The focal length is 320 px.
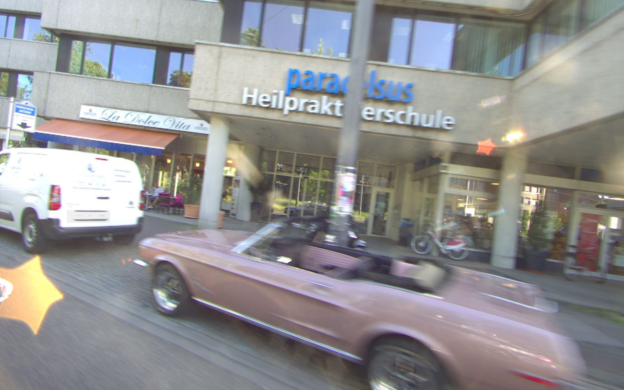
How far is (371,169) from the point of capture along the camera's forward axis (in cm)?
1858

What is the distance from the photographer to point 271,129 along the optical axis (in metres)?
11.0

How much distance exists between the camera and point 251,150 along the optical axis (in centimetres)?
1479

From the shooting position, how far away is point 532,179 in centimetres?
1051

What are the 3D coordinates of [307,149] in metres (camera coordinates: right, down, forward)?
(-0.24, -2.30, 14.20)

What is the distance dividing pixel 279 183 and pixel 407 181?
11.5 metres

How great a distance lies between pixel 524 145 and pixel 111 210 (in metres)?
10.3

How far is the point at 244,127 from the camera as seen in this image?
1125 cm

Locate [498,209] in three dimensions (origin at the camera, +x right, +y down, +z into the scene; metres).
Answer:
(6.17, 0.20, 10.73)

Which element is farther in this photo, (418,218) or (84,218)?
(418,218)

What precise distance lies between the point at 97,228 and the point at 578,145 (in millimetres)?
11076

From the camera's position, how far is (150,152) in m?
13.5

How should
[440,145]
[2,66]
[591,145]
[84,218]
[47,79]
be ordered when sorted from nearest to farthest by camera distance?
[84,218]
[591,145]
[440,145]
[47,79]
[2,66]

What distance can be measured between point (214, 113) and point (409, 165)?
342 inches

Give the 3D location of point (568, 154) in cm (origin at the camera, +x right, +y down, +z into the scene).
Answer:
(724, -135, 911)

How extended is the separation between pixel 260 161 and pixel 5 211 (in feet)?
34.9

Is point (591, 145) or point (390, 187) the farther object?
point (390, 187)

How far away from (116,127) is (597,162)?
18.3m

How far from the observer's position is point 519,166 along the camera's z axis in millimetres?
9888

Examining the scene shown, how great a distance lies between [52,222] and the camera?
211 inches

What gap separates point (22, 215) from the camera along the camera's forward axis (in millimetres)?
5705

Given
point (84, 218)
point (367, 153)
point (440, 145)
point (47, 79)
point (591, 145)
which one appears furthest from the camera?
point (47, 79)
